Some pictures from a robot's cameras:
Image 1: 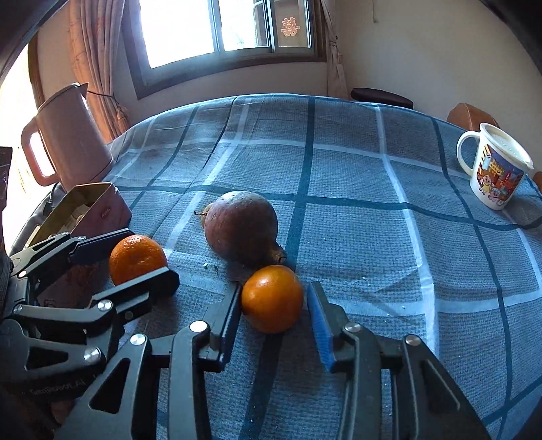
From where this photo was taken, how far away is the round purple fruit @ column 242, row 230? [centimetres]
12

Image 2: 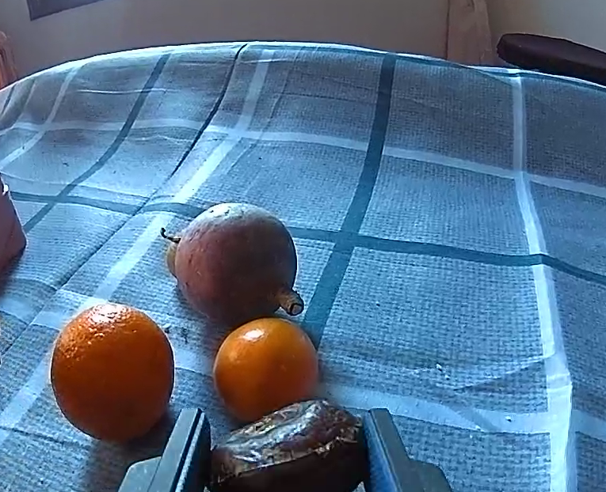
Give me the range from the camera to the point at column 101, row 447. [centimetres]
15

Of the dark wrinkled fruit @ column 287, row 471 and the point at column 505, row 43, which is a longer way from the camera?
point at column 505, row 43

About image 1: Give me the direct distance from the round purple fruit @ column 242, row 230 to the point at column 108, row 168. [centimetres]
41

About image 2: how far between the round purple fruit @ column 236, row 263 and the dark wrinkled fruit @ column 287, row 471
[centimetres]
10

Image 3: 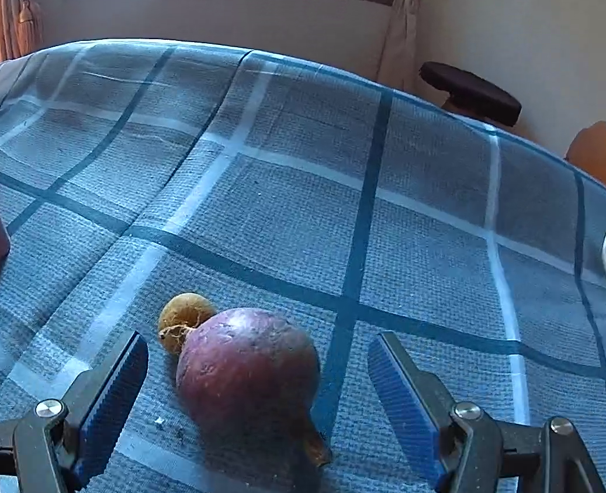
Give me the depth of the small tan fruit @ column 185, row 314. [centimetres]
14

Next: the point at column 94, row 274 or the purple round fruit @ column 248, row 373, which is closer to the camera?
purple round fruit @ column 248, row 373

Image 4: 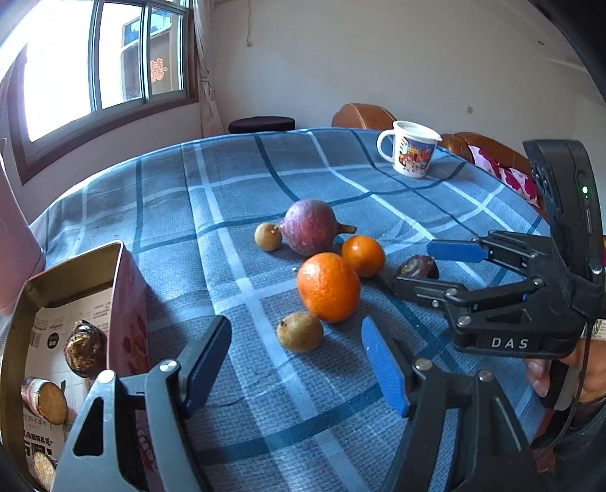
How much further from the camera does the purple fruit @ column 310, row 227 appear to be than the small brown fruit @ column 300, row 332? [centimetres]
5

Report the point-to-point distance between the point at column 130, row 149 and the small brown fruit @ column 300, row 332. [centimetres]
157

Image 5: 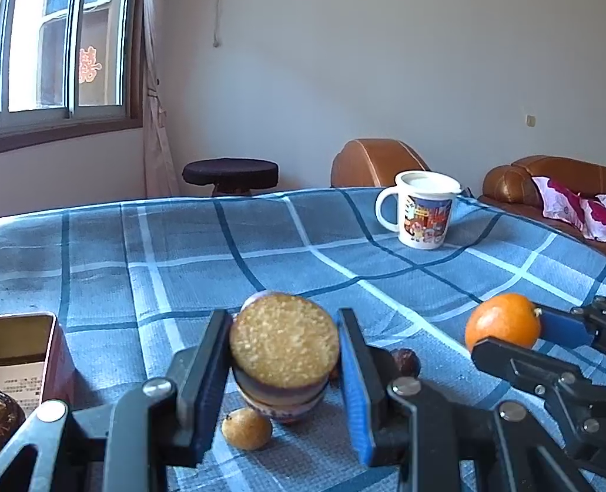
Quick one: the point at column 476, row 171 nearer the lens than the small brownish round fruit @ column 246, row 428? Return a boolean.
false

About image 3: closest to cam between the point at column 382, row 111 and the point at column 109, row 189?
point at column 109, row 189

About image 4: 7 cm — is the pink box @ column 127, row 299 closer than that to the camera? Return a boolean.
false

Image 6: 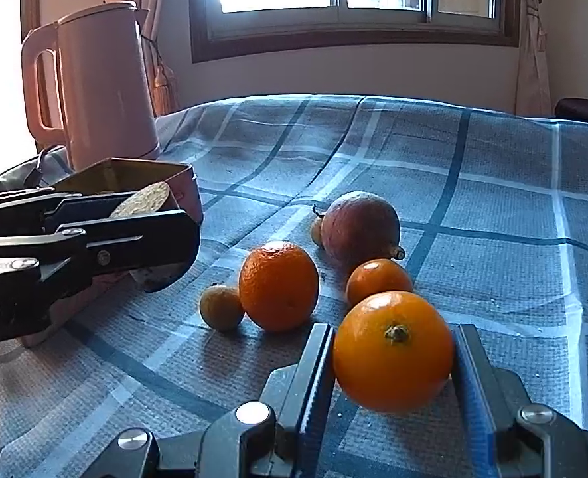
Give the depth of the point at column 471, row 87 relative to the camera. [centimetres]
185

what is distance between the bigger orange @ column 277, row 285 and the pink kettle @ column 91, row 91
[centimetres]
43

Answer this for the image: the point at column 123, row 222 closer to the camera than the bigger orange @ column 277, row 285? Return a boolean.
true

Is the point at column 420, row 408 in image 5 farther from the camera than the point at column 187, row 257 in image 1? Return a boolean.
false

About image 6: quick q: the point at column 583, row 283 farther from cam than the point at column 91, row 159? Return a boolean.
false

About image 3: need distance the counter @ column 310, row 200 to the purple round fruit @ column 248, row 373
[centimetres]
15

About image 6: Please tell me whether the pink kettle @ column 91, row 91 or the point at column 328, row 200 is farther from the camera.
pink kettle @ column 91, row 91

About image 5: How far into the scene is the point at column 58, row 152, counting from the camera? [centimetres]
134

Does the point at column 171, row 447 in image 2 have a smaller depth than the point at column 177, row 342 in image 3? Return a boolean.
true

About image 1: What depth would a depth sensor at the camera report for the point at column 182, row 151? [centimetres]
29

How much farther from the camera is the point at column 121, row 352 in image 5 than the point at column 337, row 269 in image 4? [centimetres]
11

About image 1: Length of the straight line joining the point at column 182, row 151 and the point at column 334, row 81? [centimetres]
215

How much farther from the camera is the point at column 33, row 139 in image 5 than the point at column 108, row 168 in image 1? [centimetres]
82

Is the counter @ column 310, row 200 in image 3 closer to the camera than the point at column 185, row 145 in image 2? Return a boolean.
true

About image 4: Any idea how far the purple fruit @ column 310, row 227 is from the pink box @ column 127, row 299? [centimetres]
15

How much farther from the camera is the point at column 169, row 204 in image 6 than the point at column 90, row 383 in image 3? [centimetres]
8

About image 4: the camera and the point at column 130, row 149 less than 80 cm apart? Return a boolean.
false

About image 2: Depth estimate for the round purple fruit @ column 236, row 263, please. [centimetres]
18

